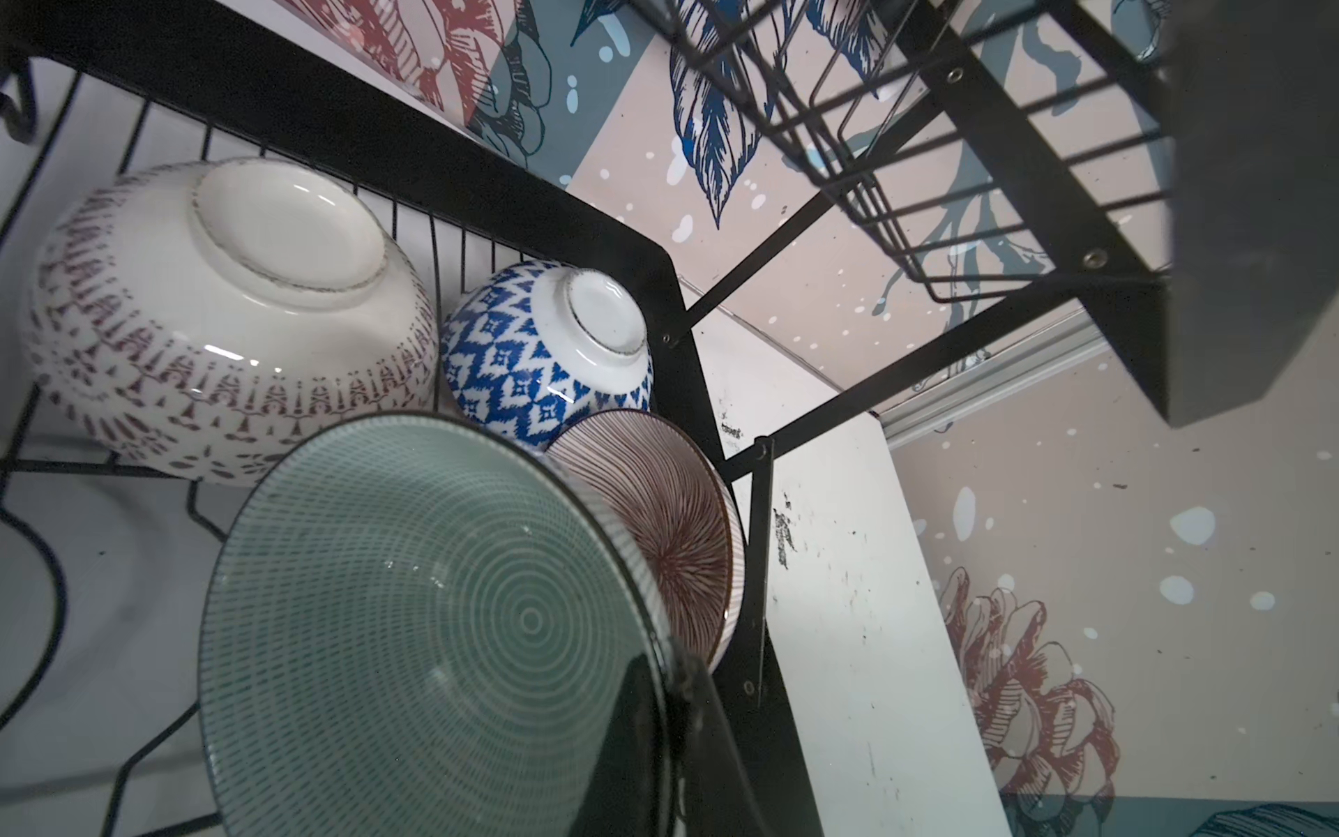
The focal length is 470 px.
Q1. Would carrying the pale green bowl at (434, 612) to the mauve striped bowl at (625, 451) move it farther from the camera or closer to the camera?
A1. farther

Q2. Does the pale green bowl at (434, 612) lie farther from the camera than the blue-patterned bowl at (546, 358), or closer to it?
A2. closer

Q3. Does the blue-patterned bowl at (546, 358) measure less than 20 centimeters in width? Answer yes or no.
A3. yes

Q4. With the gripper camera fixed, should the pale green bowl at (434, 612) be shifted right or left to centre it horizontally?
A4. right

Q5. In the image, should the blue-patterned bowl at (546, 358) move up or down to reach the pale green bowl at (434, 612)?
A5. down

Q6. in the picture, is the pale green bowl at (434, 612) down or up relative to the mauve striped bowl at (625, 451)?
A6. down

